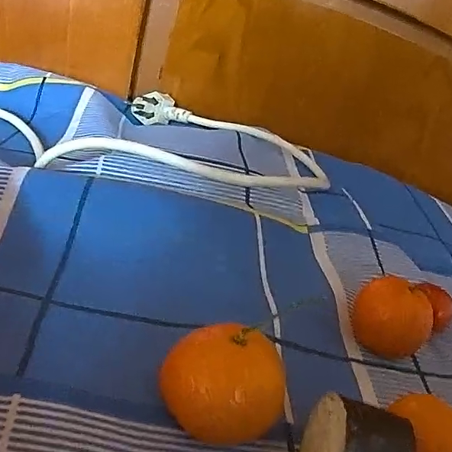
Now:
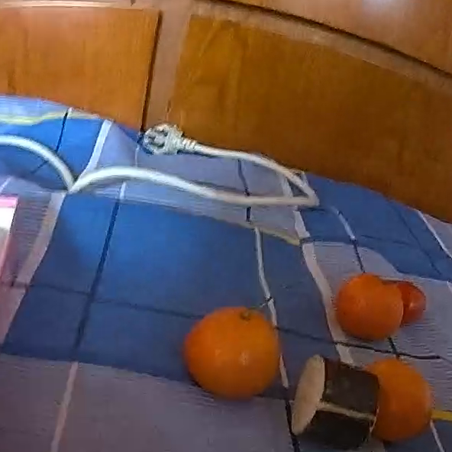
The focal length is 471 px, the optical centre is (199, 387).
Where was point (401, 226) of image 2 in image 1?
[420, 215]
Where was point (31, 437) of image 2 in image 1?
out of view
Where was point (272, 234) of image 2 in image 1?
[275, 220]
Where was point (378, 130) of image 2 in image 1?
[395, 107]
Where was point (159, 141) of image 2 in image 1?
[149, 110]
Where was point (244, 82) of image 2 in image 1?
[247, 47]
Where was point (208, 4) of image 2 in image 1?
out of view
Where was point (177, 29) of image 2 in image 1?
out of view
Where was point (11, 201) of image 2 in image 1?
out of view
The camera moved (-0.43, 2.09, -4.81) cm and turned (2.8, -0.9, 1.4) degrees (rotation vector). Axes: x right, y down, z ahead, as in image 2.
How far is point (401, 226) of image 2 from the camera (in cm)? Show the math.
In image 1: (420, 215)
Lens distortion: too large to triangulate
Depth: about 39.5 cm
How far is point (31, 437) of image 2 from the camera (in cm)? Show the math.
In image 1: out of view, so can't triangulate
Depth: about 16.1 cm
